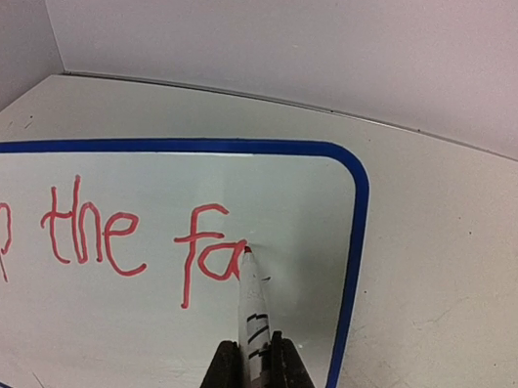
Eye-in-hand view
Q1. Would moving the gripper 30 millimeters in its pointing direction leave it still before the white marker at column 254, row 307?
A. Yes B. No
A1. B. No

